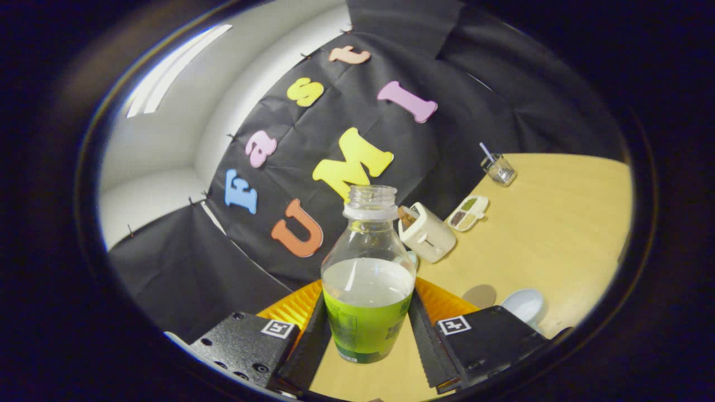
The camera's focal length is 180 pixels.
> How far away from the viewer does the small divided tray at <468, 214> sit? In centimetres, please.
50.6 cm
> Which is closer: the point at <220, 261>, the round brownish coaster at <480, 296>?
The round brownish coaster at <480, 296>
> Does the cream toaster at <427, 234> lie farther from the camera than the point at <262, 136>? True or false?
False
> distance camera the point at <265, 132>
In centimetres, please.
92.9 cm
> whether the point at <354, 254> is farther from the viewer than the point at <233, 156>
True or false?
False
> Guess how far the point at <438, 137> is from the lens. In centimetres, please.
71.5 cm
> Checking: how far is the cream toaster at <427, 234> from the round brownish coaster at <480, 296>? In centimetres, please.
26.8 cm
